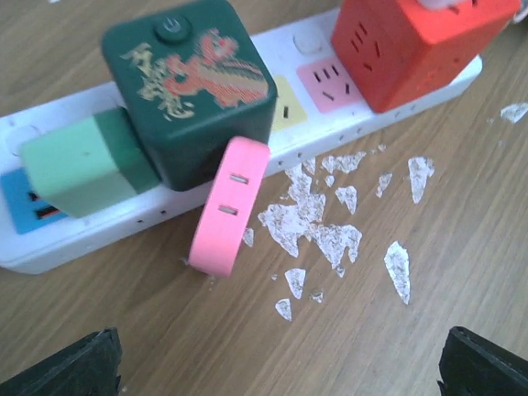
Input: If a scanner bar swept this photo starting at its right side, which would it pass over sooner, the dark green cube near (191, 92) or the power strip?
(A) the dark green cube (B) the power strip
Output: A
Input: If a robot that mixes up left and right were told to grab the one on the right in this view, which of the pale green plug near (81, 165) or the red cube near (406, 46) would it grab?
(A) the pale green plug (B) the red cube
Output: A
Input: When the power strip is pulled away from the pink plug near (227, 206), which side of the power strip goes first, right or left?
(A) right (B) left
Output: B
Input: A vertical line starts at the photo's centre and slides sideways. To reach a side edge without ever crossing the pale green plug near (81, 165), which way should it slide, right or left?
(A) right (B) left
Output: A
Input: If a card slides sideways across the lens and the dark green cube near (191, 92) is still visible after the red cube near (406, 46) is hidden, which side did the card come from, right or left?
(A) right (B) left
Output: A
